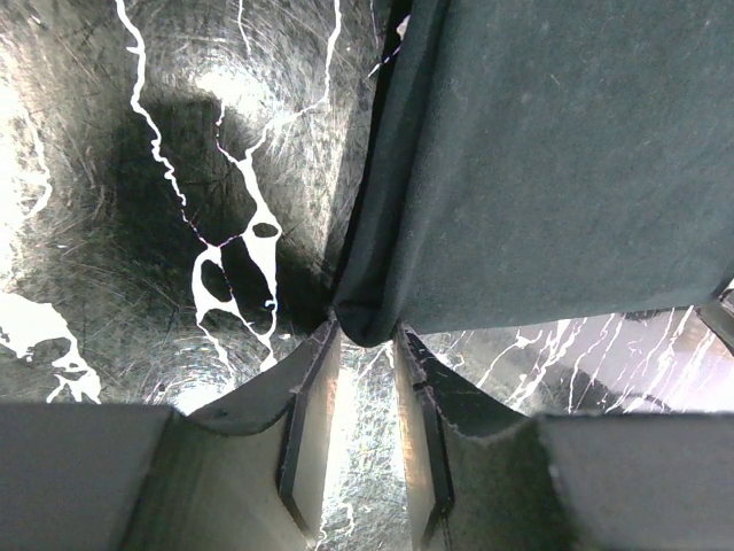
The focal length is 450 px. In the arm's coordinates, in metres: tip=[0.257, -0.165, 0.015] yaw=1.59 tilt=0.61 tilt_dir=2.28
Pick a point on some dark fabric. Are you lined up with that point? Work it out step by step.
Dark fabric: pixel (548, 175)
Where the gripper would land if lowered vertically: (362, 336)
Error right in the picture ≈ 0.074 m
Error up in the picture ≈ 0.047 m
Picture right, in the arm's axes = (cos(yaw), sin(yaw)) = (cos(1.59), sin(1.59)) = (-0.019, 1.000)
Picture up, in the arm's axes = (-sin(yaw), cos(yaw)) = (-1.000, -0.019)
Move = error right × picture right + error up × picture up = 0.074 × (-0.019, 1.000) + 0.047 × (-1.000, -0.019) = (-0.048, 0.073) m
Target = tip + move = (0.257, -0.165) + (-0.048, 0.073) = (0.209, -0.092) m
Distance to move = √((-0.048)² + 0.073²) = 0.087 m
Lined up (within 0.02 m)? 0.087 ≥ 0.02, so no
